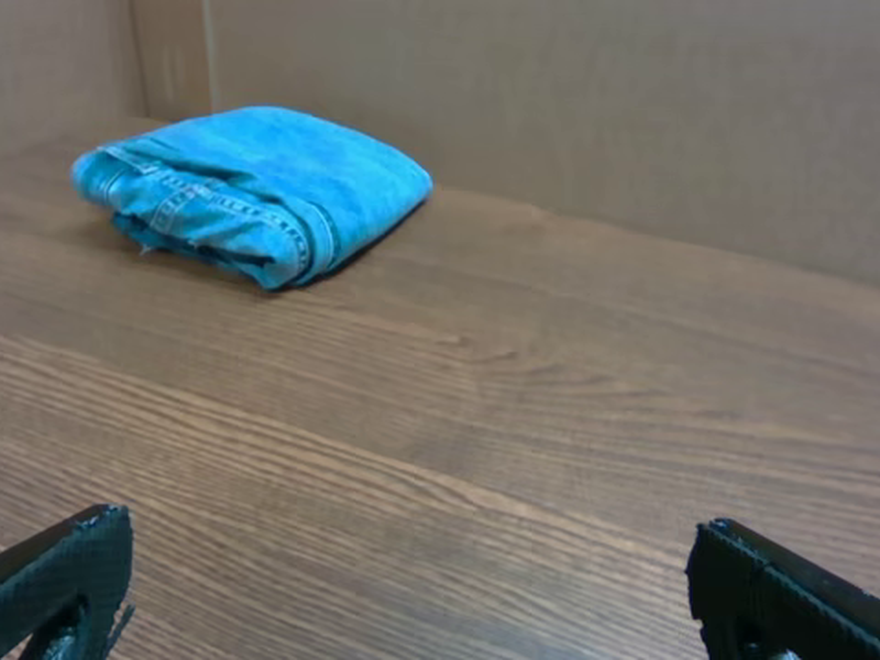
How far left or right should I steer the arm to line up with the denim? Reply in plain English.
Best guess: 11.7 cm left.
